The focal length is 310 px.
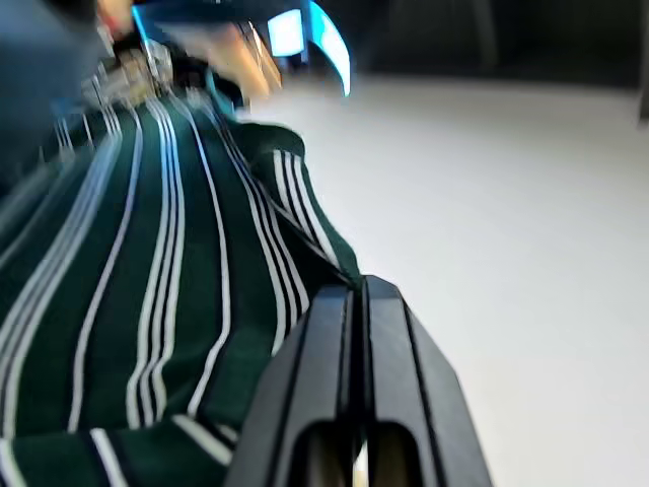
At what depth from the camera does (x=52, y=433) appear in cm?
6.7

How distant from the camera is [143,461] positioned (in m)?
0.064

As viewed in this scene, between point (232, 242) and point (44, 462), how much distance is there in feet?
0.214

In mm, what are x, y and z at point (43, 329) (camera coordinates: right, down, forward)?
(-78, 18, 83)

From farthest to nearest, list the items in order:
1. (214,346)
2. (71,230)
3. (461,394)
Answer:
1. (71,230)
2. (214,346)
3. (461,394)

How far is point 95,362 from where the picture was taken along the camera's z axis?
0.079 m

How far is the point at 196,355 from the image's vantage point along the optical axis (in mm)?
77

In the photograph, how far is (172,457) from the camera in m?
0.065

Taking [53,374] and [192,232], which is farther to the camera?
[192,232]

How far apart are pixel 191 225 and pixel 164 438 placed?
2.55 inches

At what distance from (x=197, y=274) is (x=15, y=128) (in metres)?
0.098

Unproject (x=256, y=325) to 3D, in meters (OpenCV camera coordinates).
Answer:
(-0.020, 0.017, 0.080)

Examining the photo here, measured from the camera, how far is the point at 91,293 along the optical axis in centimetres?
9.0

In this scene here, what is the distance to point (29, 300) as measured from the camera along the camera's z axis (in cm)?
8.8

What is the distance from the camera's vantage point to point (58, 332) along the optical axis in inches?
3.24

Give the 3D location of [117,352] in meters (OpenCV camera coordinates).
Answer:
(-0.056, 0.024, 0.080)

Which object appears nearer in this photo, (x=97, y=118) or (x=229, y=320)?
(x=229, y=320)

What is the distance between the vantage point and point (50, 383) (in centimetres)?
7.5

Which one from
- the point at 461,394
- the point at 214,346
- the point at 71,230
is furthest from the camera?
the point at 71,230

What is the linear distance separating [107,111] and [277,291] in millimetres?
125

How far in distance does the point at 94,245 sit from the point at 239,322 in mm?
61

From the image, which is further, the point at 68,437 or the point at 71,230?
the point at 71,230

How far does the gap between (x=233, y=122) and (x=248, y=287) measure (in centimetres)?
8.1
